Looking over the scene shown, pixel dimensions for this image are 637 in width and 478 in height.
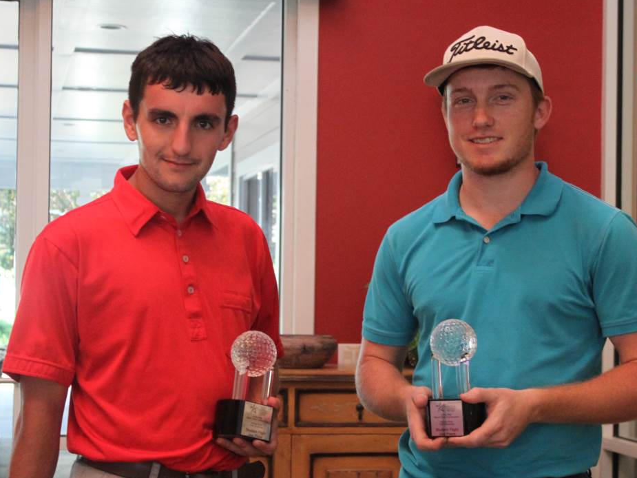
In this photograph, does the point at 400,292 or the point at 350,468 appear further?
the point at 350,468

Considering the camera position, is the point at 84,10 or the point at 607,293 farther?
the point at 84,10

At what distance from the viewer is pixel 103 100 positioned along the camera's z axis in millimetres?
4374

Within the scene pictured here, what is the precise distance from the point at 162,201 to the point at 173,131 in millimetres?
133

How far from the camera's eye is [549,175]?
1.77 m

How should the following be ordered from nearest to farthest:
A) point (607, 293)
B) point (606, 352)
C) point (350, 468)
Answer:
point (607, 293)
point (350, 468)
point (606, 352)

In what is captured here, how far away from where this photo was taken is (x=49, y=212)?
4.06 metres

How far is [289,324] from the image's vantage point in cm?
409

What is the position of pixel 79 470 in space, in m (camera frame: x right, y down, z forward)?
(-0.41, 0.39, 1.74)

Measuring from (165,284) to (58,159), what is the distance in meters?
2.49

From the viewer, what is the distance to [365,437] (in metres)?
3.57

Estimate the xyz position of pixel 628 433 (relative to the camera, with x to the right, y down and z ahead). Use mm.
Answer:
(1247, 783, 4047)

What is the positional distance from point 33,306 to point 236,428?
1.30ft

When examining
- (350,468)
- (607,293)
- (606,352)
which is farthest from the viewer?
(606,352)

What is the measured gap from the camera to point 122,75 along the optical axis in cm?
452

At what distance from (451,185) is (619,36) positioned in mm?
2708

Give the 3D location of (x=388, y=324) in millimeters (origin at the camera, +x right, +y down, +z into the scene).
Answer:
(130, 158, 1880)

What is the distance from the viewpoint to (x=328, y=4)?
4.13 metres

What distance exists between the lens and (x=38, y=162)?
4018 mm

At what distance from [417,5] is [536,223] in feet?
8.66

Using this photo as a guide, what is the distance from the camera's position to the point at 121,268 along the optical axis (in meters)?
1.76

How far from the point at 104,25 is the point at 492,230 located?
3.00m

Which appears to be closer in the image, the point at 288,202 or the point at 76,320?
the point at 76,320
